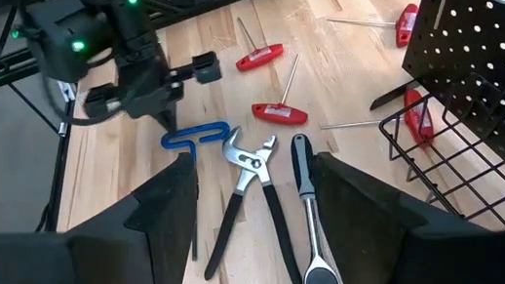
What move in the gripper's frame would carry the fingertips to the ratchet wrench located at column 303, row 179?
Right: 7.8 centimeters / down: 14.6 centimeters / forward: 21.8 centimeters.
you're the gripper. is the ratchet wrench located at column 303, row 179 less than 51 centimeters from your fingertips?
Yes.
